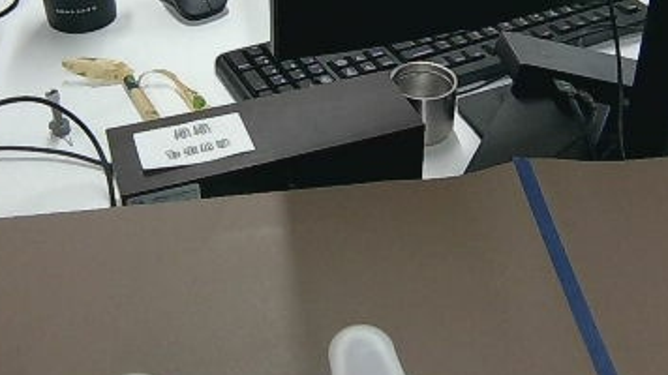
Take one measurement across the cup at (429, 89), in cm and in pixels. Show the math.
True size ≈ 6.7 cm
Opposite edges: (415, 62), (451, 132)
Apparent size = √((451 − 415)² + (132 − 62)²) = 79 px
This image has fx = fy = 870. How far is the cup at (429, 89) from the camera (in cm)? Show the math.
Distance from the camera = focal length × true size / apparent size = 870 × 6.7 / 79 = 73.8 cm
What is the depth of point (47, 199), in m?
0.68
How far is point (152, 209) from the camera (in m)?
0.52
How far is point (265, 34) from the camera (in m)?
0.89
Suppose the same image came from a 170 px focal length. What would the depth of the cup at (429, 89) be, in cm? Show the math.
Distance from the camera = focal length × true size / apparent size = 170 × 6.7 / 79 = 14.4 cm
